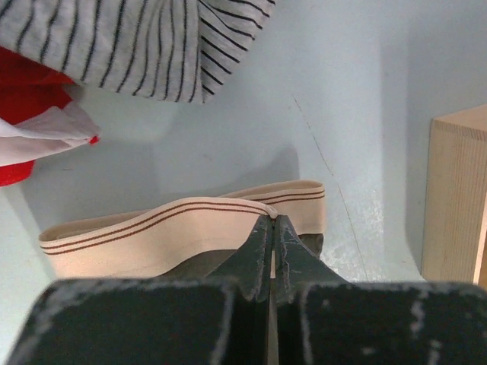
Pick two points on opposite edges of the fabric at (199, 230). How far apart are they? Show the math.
True size ≈ 16.0 cm
Edges: (50, 262), (324, 205)
Apparent size = √((324 − 50)² + (262 − 205)²) = 280 px
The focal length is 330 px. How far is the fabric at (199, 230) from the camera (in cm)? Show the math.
Distance = focal length × true size ÷ apparent size = 330 × 16.0 ÷ 280 = 18.9 cm
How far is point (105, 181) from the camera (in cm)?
17.9
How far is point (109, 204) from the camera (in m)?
0.18
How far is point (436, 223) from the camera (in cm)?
28.2
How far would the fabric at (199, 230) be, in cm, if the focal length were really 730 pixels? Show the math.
Distance = focal length × true size ÷ apparent size = 730 × 16.0 ÷ 280 = 41.7 cm
